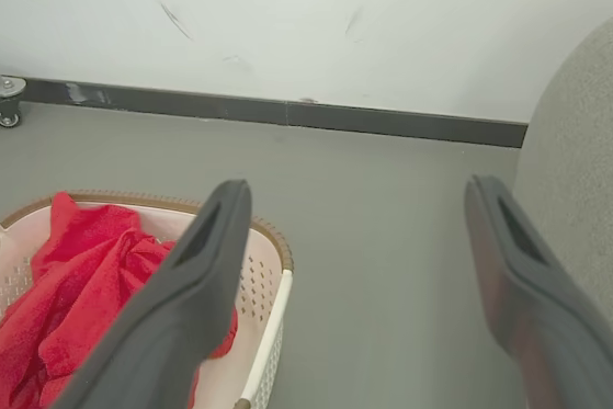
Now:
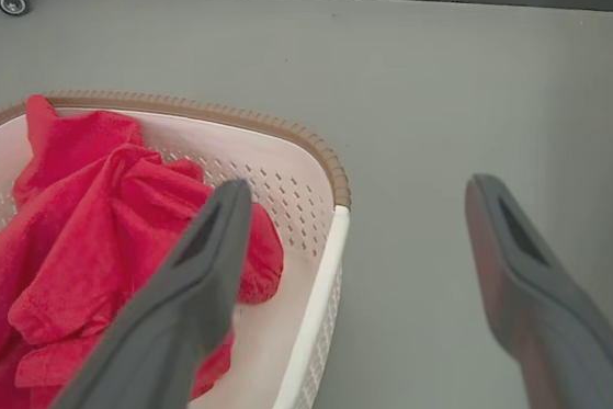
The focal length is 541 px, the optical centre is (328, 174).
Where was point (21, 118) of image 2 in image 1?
[46, 209]
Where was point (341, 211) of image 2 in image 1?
[287, 273]
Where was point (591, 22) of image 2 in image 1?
[470, 152]
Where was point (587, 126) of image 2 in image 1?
[465, 228]
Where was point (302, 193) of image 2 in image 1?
[255, 268]
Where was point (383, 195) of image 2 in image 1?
[315, 277]
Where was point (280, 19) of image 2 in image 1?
[235, 141]
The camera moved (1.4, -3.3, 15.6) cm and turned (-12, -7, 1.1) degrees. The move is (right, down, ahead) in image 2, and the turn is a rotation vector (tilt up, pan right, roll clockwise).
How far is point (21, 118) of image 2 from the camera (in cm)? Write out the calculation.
Same point in image 1: (46, 209)
Lens distortion: small
With the camera's turn undone = (46, 209) rotated by (12, 7, -1.1) degrees = (123, 101)
Disparity in x = 123 - 21 = 102 px
Pixels from centre = 123 - 328 = -205 px
Depth = (focal length * move right - pixels from centre * move ahead) / disparity = (541 * 1.4 - (-205) * 15.6) / 102 = (757.4 - (-3198)) / 102 = 3955.4 / 102 = 38.8 cm
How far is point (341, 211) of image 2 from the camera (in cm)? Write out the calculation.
Same point in image 1: (287, 273)
Lens distortion: small
With the camera's turn undone = (287, 273) rotated by (12, 7, -1.1) degrees = (354, 159)
Disparity in y = 159 - 211 = -52 px
Pixels from centre = 159 - 174 = -15 px
Depth = (focal length * move down - pixels from centre * move ahead) / disparity = (541 * (-3.3) - (-15) * 15.6) / (-52) = (-1785.3 - (-234)) / (-52) = -1551.3 / (-52) = 29.8 cm
